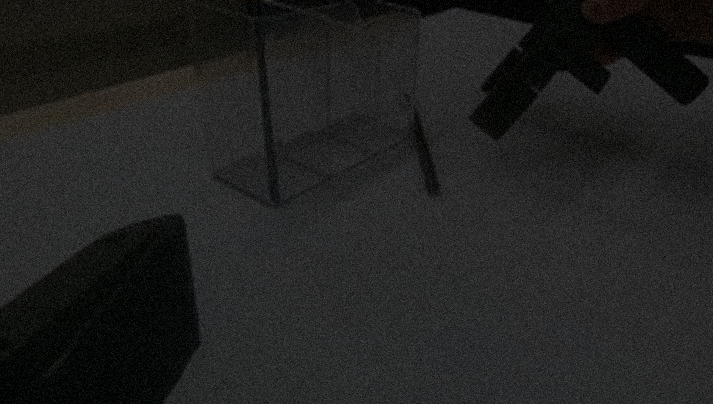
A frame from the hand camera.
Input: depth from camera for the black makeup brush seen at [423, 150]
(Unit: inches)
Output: About 14.3 inches
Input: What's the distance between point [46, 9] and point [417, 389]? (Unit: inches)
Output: About 61.6 inches
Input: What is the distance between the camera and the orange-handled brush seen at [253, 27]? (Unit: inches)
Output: About 10.3 inches
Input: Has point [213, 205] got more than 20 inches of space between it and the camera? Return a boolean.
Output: False
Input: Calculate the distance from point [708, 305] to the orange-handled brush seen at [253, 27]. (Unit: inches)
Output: About 9.6 inches
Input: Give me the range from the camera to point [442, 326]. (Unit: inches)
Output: About 9.2 inches
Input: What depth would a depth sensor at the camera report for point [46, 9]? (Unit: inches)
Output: About 57.2 inches
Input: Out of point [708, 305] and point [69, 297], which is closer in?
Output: Point [69, 297]
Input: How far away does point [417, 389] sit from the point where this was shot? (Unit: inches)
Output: About 8.1 inches
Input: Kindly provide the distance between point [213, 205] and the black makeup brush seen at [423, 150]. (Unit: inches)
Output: About 5.3 inches
